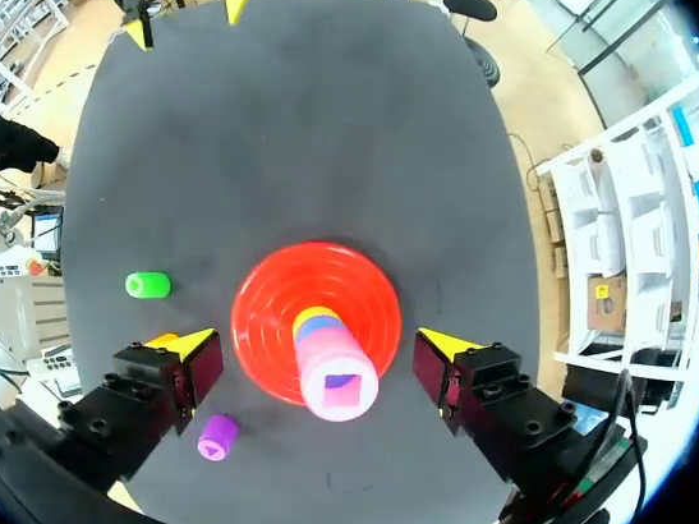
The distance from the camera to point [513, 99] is 125.3 centimeters.
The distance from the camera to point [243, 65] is 27.0 centimeters.
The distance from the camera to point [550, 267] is 120.9 centimeters.
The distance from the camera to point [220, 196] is 26.1 centimeters.
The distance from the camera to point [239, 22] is 27.1 centimeters.
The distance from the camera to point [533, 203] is 121.4 centimeters.
